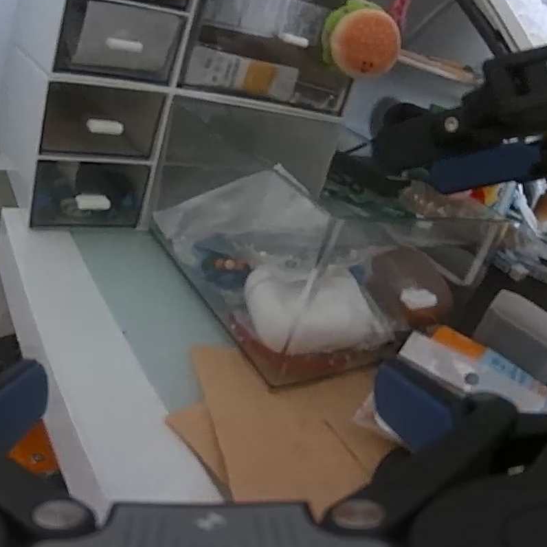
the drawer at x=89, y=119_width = 4.0 cm.
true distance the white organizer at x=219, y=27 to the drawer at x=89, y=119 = 9.8 cm.
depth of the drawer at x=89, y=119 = 27.4 cm.
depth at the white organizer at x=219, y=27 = 28.9 cm.
